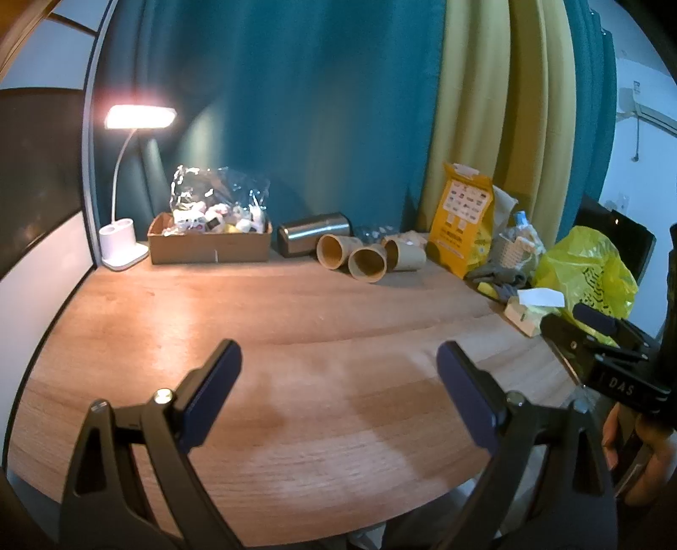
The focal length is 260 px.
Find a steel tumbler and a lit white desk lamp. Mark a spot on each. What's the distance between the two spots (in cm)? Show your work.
Steel tumbler: pixel (314, 233), depth ≈ 55.1 cm
Lit white desk lamp: pixel (123, 250), depth ≈ 40.4 cm
Difference in the image plane ≈ 39.9 cm
Depth difference = 55.1 − 40.4 = 14.7 cm
Straight-line distance = √(difference in the image plane² + depth difference²) = √(39.9² + 14.7²) = 42.5 cm
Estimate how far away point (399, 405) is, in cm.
27.2
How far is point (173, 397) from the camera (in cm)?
6.8
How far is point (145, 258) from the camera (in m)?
0.440
